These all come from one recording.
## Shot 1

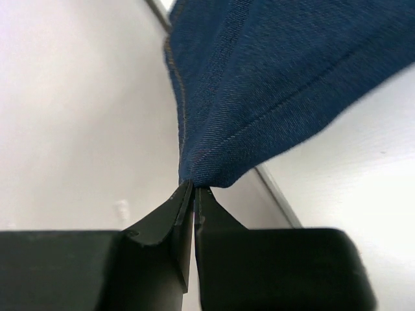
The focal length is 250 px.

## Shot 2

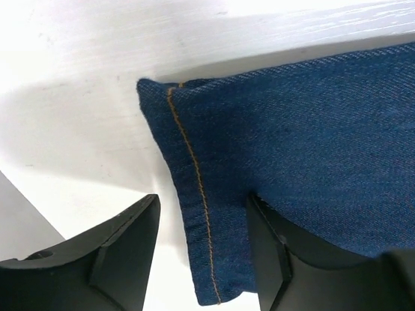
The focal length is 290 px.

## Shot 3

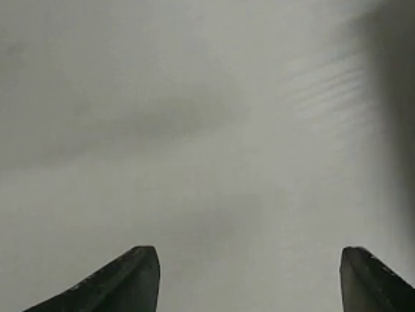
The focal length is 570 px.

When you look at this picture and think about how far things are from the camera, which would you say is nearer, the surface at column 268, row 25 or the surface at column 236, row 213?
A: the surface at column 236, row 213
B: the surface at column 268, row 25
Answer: B
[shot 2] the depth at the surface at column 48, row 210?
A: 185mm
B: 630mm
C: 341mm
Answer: A
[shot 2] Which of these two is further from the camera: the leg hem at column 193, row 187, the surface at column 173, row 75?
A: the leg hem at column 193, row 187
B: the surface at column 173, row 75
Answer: A
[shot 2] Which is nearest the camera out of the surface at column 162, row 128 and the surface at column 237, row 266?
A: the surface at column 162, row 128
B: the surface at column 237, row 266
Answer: A
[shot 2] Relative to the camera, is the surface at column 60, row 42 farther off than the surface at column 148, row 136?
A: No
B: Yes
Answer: A
